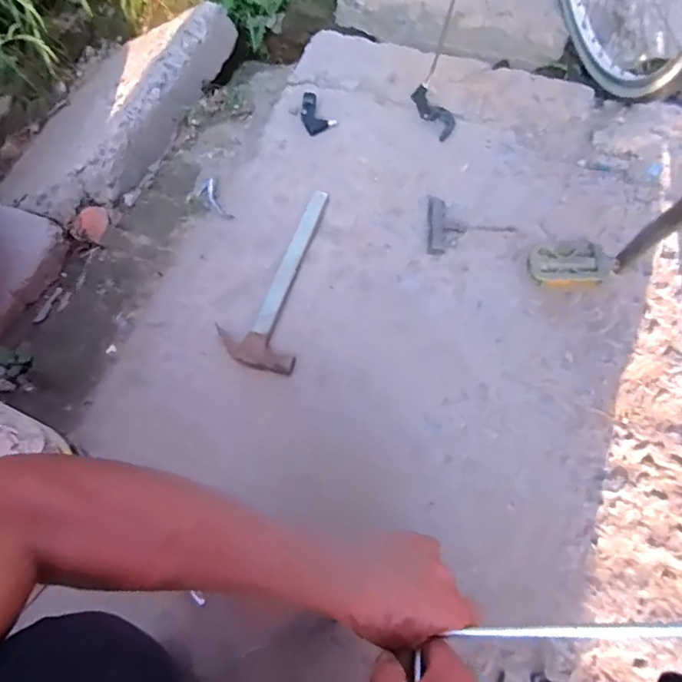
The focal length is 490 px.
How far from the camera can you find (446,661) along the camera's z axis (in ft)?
1.11

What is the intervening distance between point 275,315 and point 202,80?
2.148ft

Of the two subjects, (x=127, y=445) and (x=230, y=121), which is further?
(x=230, y=121)

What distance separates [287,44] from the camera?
119.7cm

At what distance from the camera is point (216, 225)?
82.4cm

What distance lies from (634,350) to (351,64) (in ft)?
2.46

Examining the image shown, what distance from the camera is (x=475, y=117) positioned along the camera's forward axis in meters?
0.90

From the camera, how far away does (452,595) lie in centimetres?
39.2

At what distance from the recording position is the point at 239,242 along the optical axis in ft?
2.62

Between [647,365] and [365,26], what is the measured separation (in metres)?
0.96

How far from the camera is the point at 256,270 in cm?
76.5

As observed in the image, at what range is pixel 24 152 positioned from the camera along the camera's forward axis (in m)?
1.20

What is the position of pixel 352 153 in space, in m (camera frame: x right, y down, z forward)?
(0.021, -0.335, 0.871)

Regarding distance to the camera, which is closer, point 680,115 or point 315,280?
point 315,280

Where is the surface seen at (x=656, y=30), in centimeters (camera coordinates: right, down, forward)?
(62.7, -61.8, 96.6)

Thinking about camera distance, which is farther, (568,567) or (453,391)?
(453,391)

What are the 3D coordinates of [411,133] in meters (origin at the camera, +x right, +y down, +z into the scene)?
(0.127, -0.374, 0.875)

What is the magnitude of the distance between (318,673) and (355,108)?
0.89 meters

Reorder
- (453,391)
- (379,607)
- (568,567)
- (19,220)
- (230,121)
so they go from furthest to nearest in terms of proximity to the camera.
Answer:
(230,121), (19,220), (453,391), (568,567), (379,607)

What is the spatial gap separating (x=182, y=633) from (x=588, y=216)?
0.81 m

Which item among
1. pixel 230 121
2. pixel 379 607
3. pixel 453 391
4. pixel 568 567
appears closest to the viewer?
pixel 379 607

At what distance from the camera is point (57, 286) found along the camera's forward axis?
2.771 ft

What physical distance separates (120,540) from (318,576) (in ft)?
0.46
